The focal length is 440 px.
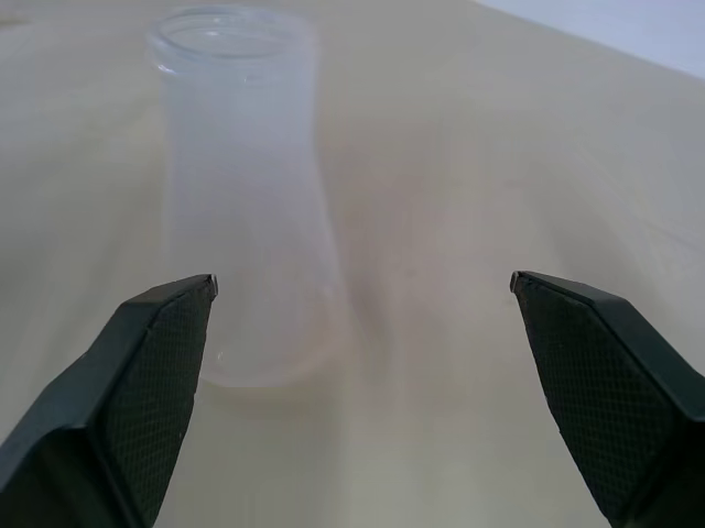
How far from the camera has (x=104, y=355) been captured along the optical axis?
6.2 cm

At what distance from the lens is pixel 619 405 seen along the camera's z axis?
0.065 m

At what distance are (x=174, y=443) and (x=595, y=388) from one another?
7.2cm

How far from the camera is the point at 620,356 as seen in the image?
65 mm

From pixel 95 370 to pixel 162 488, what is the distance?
2.6 centimetres

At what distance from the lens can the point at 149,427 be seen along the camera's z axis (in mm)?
66

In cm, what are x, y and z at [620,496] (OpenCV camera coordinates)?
(4.1, 3.5, 6.5)

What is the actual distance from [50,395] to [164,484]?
0.026 m

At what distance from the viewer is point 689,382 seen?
0.059 meters

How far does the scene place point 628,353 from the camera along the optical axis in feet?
0.209

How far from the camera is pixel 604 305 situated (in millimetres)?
72

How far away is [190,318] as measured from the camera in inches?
3.34

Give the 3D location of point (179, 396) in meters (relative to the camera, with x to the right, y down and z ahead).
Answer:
(-0.030, 0.024, 0.078)
